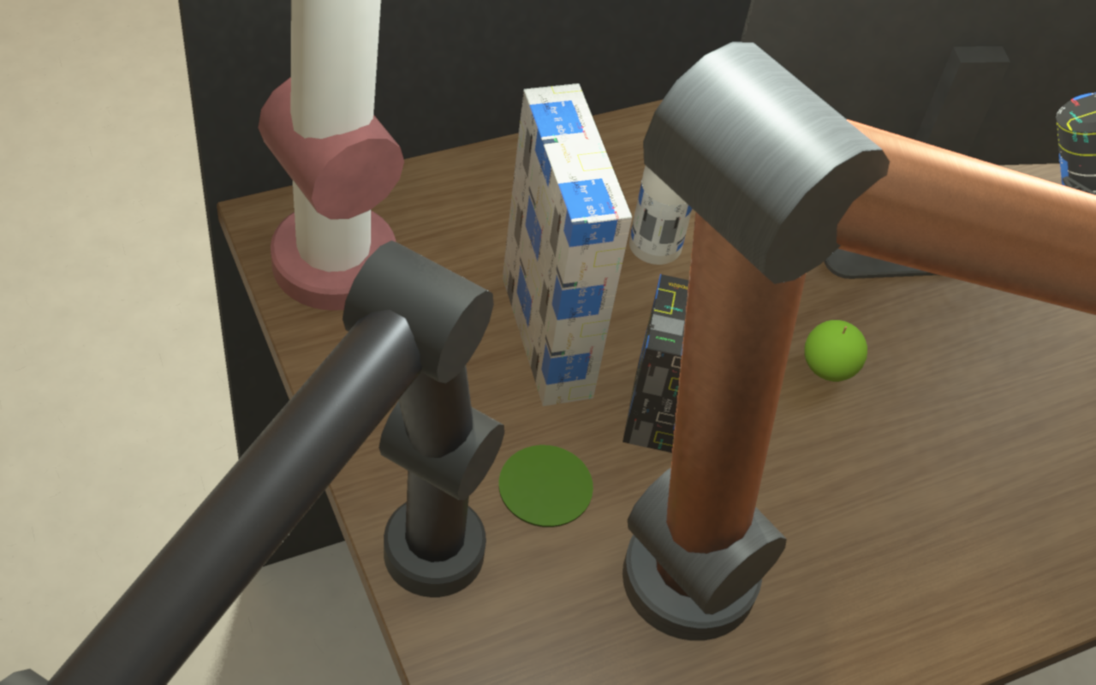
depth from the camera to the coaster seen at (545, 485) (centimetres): 142
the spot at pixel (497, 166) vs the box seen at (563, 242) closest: box seen at (563, 242)
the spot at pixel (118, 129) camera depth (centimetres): 286
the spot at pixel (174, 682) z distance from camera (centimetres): 215
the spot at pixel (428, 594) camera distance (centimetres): 133
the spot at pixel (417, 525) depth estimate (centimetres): 128
